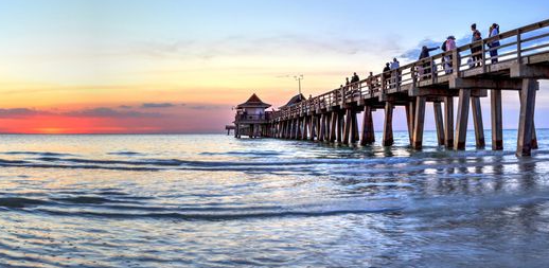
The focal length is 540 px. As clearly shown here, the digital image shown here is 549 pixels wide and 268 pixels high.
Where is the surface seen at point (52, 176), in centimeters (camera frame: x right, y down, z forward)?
(-606, 116, 1453)

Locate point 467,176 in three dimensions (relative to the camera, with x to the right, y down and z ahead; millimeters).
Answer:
(3697, 809, 10527)

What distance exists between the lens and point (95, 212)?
7.40 meters

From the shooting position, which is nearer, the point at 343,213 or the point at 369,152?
the point at 343,213

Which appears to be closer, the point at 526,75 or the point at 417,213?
the point at 417,213

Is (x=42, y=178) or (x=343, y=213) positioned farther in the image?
(x=42, y=178)

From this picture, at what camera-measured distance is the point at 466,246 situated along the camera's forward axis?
4477 mm

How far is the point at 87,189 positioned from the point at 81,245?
6231 millimetres

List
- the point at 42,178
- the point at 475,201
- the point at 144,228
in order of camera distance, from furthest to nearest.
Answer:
the point at 42,178
the point at 475,201
the point at 144,228

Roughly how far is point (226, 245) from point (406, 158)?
13708mm

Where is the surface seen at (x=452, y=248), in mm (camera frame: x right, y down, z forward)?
(1422, 917, 4421)

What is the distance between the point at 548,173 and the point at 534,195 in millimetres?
3282

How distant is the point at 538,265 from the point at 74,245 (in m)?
3.87

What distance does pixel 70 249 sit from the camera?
189 inches

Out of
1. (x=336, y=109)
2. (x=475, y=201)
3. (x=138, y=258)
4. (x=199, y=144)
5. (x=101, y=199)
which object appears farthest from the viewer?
(x=199, y=144)

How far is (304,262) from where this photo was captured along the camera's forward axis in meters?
4.11

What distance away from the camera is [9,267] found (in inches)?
163

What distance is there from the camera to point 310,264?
405 centimetres

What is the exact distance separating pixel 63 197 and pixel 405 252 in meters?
6.84

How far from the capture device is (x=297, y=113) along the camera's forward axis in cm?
4929

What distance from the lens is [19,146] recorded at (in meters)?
50.2

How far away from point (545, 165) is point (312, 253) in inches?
374

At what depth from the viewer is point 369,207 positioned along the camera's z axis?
7.11 metres
